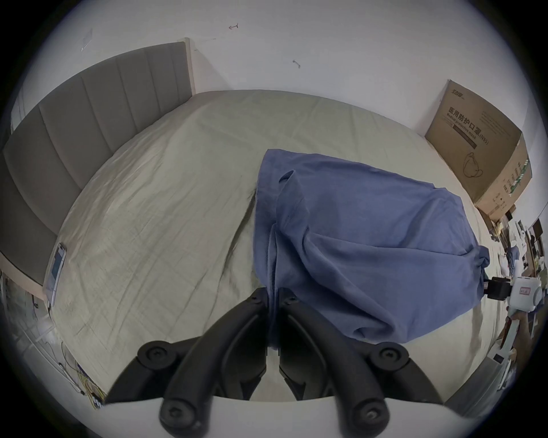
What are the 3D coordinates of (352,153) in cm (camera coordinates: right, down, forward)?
(18.8, -16.1, 34.3)

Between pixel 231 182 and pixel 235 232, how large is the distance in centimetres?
9.5

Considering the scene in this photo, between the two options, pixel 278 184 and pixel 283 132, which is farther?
pixel 283 132

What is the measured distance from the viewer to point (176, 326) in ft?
0.44

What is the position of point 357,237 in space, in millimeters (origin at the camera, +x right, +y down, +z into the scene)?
(114, 25, 203)

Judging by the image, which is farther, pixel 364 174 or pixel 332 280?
pixel 364 174

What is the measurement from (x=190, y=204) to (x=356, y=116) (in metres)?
0.70

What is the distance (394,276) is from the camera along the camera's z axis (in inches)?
6.79

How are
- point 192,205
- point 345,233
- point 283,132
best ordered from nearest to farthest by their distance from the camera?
point 345,233 → point 192,205 → point 283,132

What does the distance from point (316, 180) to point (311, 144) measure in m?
0.14

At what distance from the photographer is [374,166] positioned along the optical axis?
324 mm

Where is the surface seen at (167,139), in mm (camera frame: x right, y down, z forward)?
(-299, -226, 352)

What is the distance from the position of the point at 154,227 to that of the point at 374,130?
0.71m

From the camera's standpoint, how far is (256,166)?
284 millimetres

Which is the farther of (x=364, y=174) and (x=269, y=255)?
(x=364, y=174)

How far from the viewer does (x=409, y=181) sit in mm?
288

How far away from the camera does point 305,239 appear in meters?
0.19

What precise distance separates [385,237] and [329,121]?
422 millimetres

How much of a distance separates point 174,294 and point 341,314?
0.19 m

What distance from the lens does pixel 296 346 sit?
66 mm

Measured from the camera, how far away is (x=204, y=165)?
283 millimetres

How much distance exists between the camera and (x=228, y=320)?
6.7 cm

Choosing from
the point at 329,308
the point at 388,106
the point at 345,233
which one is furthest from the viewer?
the point at 388,106
